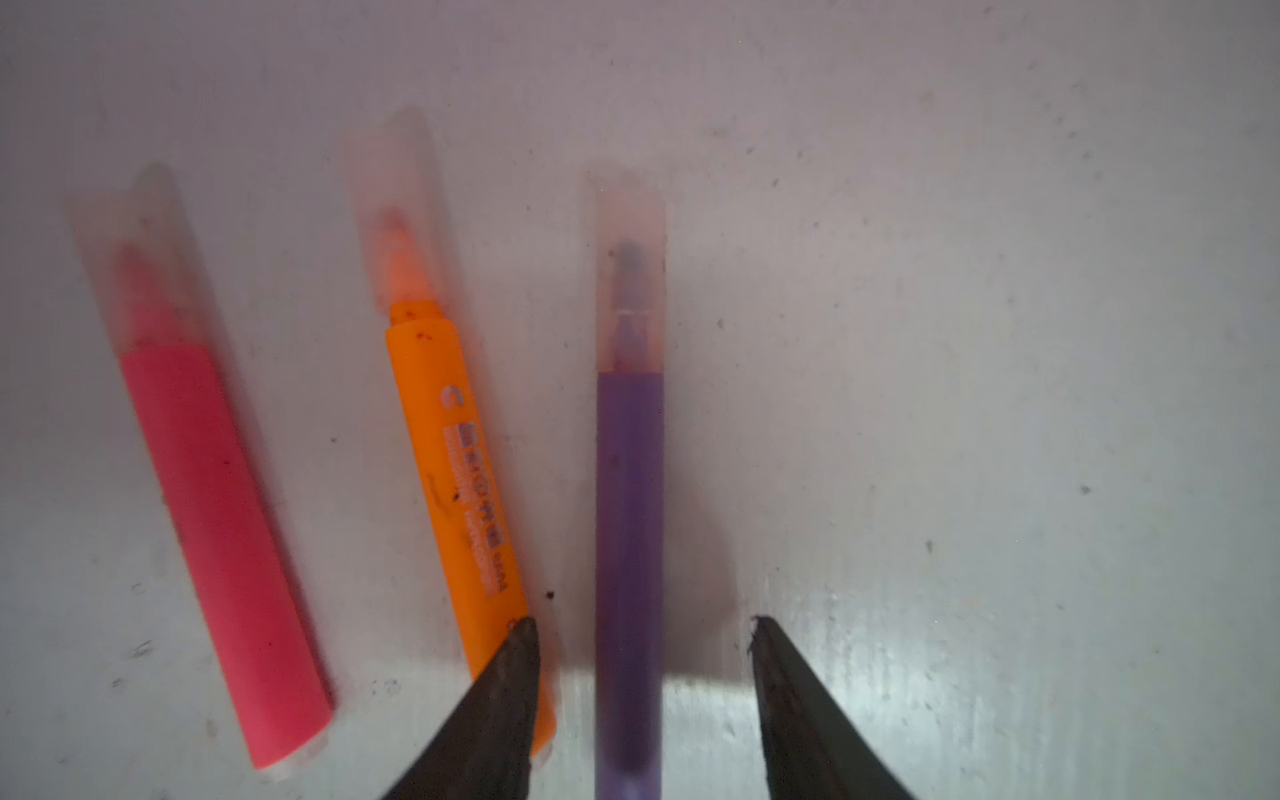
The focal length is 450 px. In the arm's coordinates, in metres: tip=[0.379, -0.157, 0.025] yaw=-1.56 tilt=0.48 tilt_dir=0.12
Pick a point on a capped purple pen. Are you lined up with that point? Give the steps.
Capped purple pen: at (628, 498)
Going straight down, the gripper lands at: (642, 632)
Error right in the image ≈ -0.003 m
Error up in the image ≈ 0.029 m
Image right, in the arm's axes = (cos(yaw), sin(yaw)) = (cos(-1.56), sin(-1.56)) = (0.011, -1.000)
Image up, in the arm's axes = (-sin(yaw), cos(yaw)) = (1.000, 0.011)
Move = error right × image right + error up × image up = -0.003 × (0.011, -1.000) + 0.029 × (1.000, 0.011) = (0.029, 0.003) m
Target = tip + move = (0.379, -0.157) + (0.029, 0.003) = (0.408, -0.154) m
Distance to move = √(0.029² + 0.003²) = 0.029 m
Lined up (within 0.02 m)? 0.029 ≥ 0.02, so no
